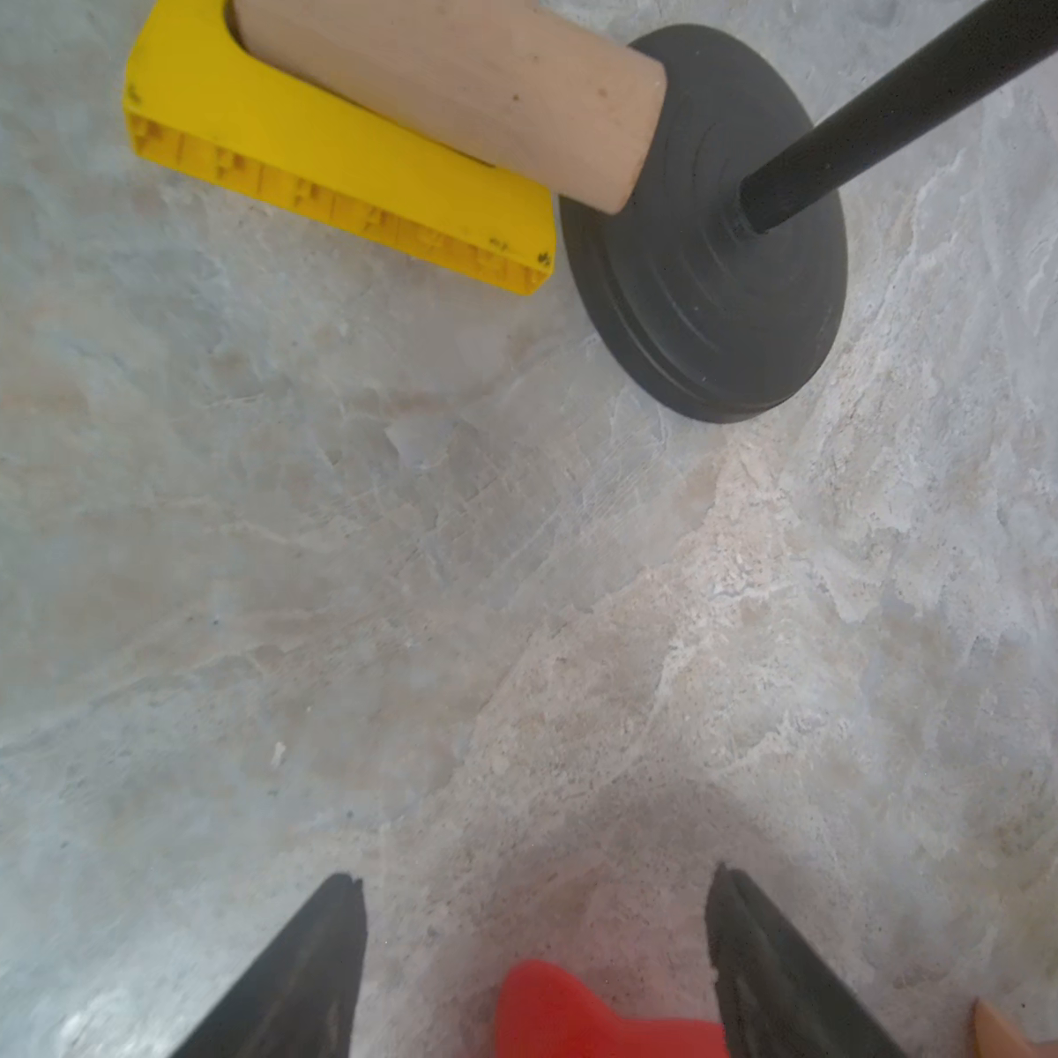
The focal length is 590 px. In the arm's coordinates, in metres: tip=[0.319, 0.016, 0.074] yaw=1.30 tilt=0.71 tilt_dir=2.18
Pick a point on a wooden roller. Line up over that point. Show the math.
Wooden roller: at (499, 78)
Where the gripper would land: (425, 786)
Offset right in the image: about 0.003 m
Offset up in the image: about 0.146 m
Image right, in the arm's axes = (cos(yaw), sin(yaw)) = (cos(1.30), sin(1.30)) = (0.267, 0.964)
Image up, in the arm's axes = (-sin(yaw), cos(yaw)) = (-0.964, 0.267)
Move = offset right * image right + offset up * image up = 0.003 * (0.267, 0.964) + 0.146 * (-0.964, 0.267) = (-0.140, 0.042) m
Goal = tip + move = (0.319, 0.016) + (-0.140, 0.042) = (0.179, 0.058) m
Length of the move = sqrt((-0.140)^2 + 0.042^2) = 0.146 m
Lined up before moving (within 0.02 m)? 0.146 >= 0.02, so no
